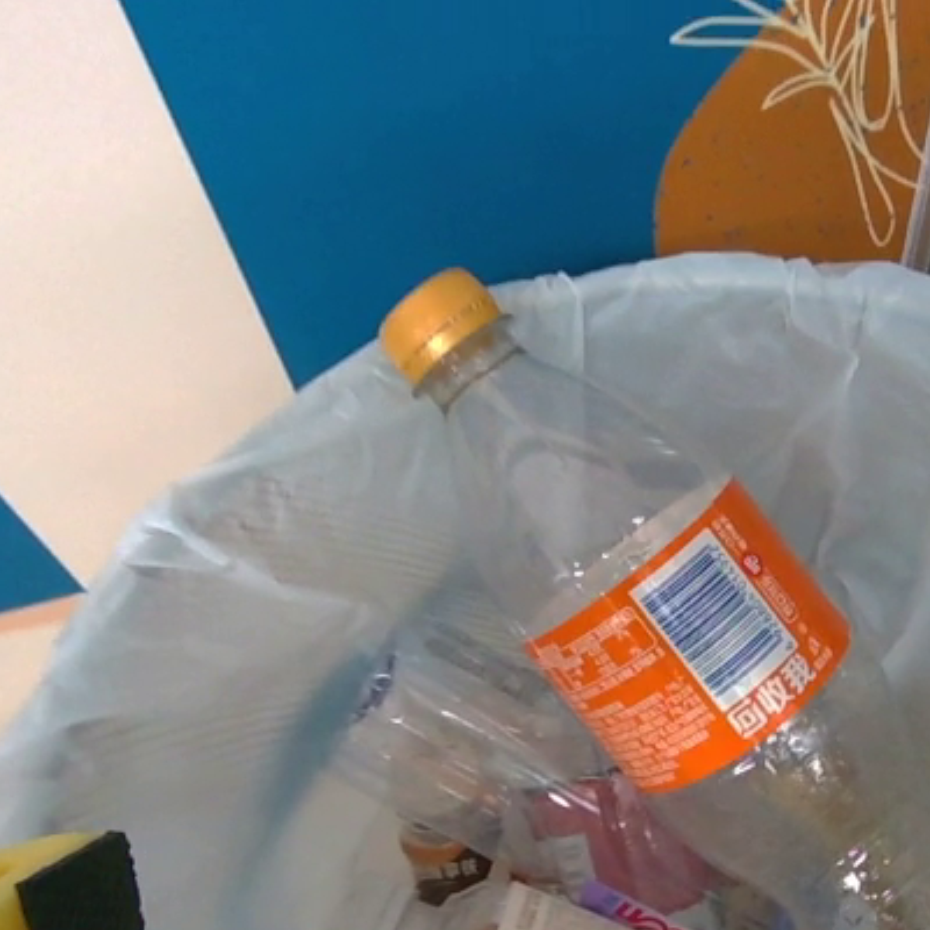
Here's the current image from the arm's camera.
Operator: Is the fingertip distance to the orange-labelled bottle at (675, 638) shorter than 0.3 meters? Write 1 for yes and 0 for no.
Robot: 1
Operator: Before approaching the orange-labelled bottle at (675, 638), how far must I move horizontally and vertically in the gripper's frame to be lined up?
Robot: right 0.021 meters; down 0.034 meters
